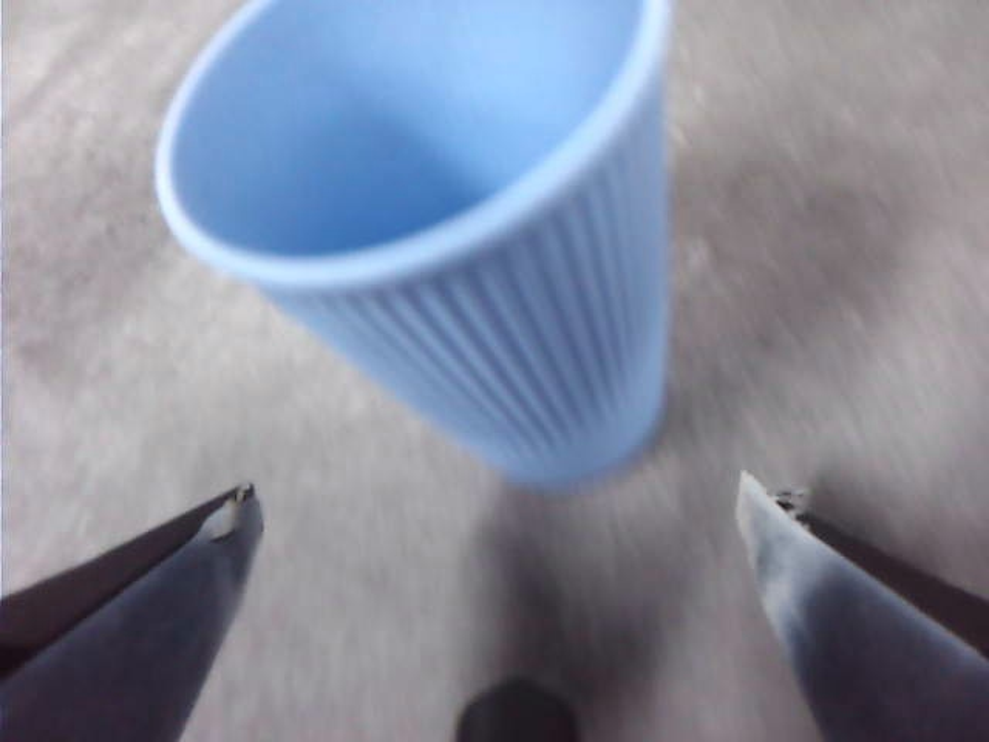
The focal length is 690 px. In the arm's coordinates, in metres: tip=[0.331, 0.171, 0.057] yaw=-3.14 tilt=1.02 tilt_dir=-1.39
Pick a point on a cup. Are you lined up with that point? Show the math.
Cup: at (465, 263)
Where the gripper would land if it went straight down: (506, 503)
Offset right in the picture: about 0.012 m (measured in the arm's xy plane; from this camera angle, the point appears left of the landing spot)
Offset up in the picture: about 0.000 m
Picture right, in the arm's axes = (cos(yaw), sin(yaw)) = (cos(-3.14), sin(-3.14)) = (-1.000, -0.002)
Picture up, in the arm's axes = (-sin(yaw), cos(yaw)) = (0.002, -1.000)
Move = offset right * picture right + offset up * picture up = 0.012 * (-1.000, -0.002) + 0.000 * (0.002, -1.000) = (-0.012, 0.000) m
New position = tip + move = (0.331, 0.171) + (-0.012, 0.000) = (0.319, 0.171) m
Distance to move = sqrt((-0.012)^2 + 0.000^2) = 0.012 m
Lined up (within 0.02 m)? 0.012 < 0.02, so yes
